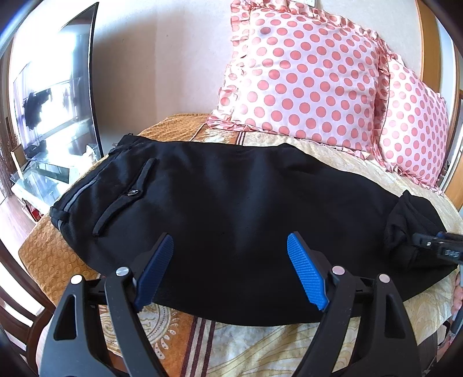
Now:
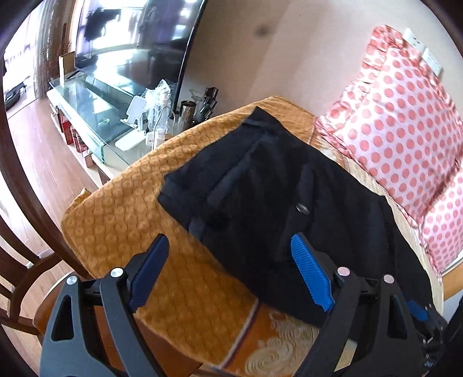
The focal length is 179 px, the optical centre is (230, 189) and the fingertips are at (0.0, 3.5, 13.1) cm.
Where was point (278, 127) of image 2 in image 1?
[140, 142]
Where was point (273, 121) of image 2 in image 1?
[135, 139]
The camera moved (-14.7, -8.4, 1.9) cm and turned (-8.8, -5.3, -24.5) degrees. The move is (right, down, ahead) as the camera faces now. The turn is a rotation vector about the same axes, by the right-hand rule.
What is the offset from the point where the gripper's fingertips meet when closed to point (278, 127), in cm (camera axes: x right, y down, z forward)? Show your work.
Match in image 1: (140, 142)
Lens distortion: too large to triangulate
Depth ≈ 24.1 cm
Right of the camera ≈ 7.0 cm
Down from the camera ≈ -9.1 cm
Offset = (right, down, depth) − fingertips = (7.0, -9.1, 24.1) − (0.0, 3.5, 13.1) = (7.0, -12.6, 11.0) cm
If I closed now, would that point be between the fingertips? no
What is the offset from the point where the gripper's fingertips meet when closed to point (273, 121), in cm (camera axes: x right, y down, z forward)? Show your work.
Match in image 1: (135, 139)
Lens distortion: too large to triangulate
Depth ≈ 24.6 cm
Right of the camera ≈ 6.4 cm
Down from the camera ≈ -10.1 cm
Offset = (right, down, depth) − fingertips = (6.4, -10.1, 24.6) − (0.0, 3.5, 13.1) = (6.4, -13.6, 11.5) cm
If I closed now, would that point be between the fingertips? no
